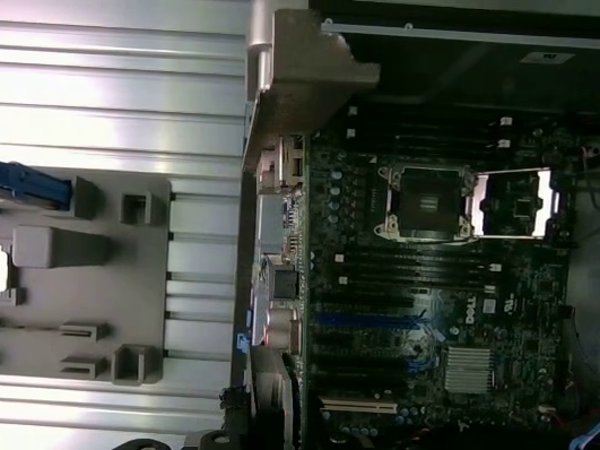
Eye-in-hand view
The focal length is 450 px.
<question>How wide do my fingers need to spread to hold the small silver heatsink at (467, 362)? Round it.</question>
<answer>~0.04 m</answer>
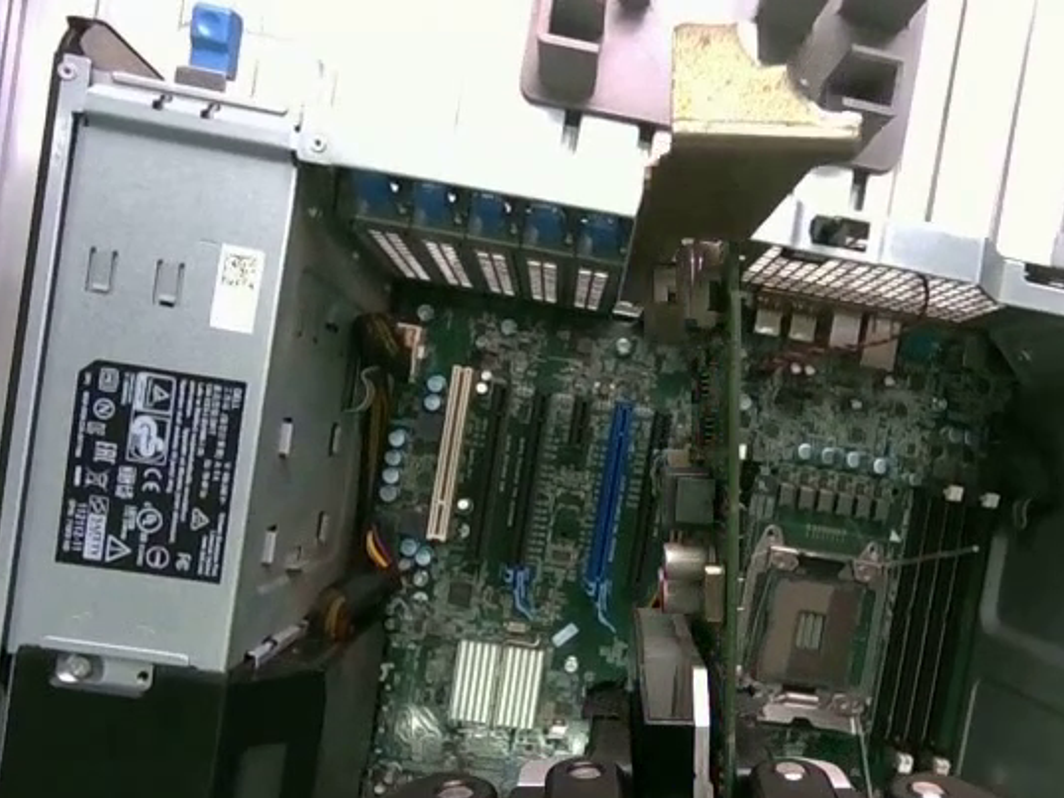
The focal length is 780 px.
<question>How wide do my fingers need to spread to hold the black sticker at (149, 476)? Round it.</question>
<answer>~0.05 m</answer>
